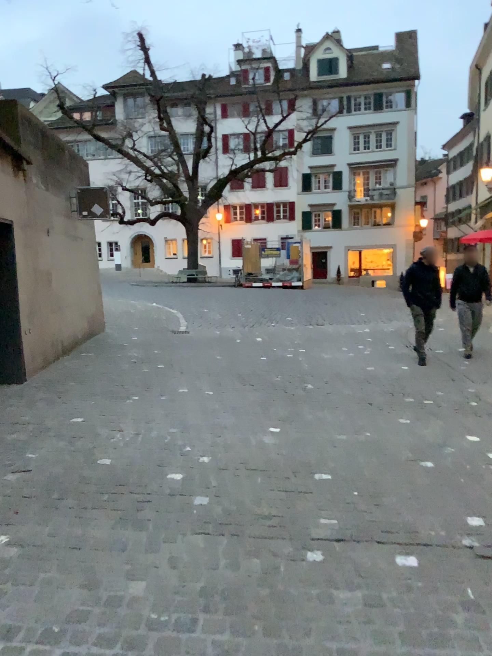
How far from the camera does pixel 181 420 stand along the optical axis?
471 centimetres

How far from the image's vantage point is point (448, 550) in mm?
2602

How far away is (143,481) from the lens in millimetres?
3369

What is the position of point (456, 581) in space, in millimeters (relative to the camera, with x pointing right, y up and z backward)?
(914, -1129, -2342)

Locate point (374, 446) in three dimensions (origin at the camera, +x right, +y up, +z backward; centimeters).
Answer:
(98, -95, -411)

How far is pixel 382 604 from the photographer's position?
217 cm

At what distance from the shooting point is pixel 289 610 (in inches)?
84.2

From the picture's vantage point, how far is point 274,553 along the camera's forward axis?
2.56 m

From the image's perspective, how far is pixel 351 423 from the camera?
468cm

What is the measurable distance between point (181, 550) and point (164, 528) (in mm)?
250

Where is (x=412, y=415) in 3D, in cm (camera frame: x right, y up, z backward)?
(152, -85, -489)

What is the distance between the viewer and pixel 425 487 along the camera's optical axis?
337 centimetres

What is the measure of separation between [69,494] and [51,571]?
2.71 ft

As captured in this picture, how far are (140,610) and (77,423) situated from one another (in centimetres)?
269

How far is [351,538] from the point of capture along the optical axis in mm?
2709

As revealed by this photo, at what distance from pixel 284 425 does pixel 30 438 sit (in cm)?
204

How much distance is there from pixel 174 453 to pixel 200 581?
5.29ft
